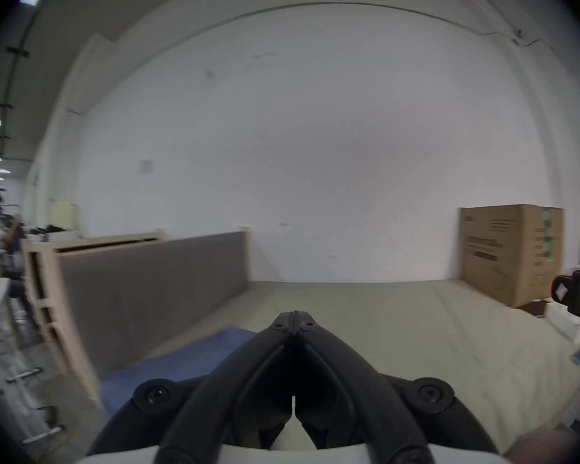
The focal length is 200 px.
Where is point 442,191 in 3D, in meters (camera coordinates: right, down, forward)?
(1.030, -0.273, 1.075)

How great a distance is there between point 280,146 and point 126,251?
3.752 ft

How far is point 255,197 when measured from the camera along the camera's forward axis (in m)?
1.362

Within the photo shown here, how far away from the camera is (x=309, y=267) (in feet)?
4.283

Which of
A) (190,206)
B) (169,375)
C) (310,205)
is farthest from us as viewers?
(190,206)

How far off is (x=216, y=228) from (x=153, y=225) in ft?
2.493

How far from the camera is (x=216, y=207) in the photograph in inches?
56.45

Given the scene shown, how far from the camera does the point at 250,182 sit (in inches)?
53.63

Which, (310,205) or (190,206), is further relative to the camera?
(190,206)

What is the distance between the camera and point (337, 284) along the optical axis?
1.234 metres

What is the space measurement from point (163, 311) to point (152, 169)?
1605mm

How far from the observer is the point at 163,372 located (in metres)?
0.396

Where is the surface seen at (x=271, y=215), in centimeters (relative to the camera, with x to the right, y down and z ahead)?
(-12.3, -11.4, 134.2)

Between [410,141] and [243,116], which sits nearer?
[410,141]

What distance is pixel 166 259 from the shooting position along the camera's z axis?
24.40 inches

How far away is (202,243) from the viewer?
847mm

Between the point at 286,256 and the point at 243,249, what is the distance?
0.293m

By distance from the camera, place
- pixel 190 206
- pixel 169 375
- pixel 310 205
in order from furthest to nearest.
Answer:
1. pixel 190 206
2. pixel 310 205
3. pixel 169 375

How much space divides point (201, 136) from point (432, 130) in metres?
1.785

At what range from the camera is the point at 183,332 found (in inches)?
25.44

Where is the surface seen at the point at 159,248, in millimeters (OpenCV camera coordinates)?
(-452, 58, 595)

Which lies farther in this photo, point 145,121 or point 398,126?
point 145,121

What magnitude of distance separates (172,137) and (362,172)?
5.438ft
